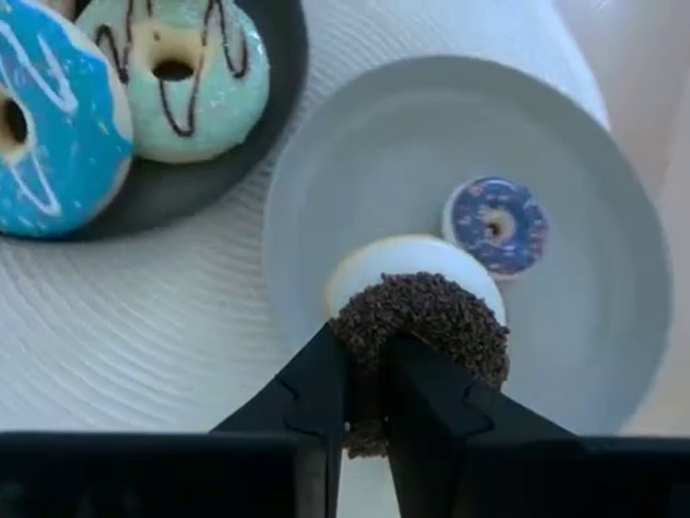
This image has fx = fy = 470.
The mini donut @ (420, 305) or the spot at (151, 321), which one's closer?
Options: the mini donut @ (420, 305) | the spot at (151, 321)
the mini donut @ (420, 305)
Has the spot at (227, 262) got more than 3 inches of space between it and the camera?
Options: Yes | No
Yes
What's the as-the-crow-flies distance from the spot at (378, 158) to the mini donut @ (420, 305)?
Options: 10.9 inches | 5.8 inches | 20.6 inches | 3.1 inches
5.8 inches
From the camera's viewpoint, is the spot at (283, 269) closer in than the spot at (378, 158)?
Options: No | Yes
Yes
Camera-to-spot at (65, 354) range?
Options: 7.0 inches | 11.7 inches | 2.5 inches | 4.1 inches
7.0 inches
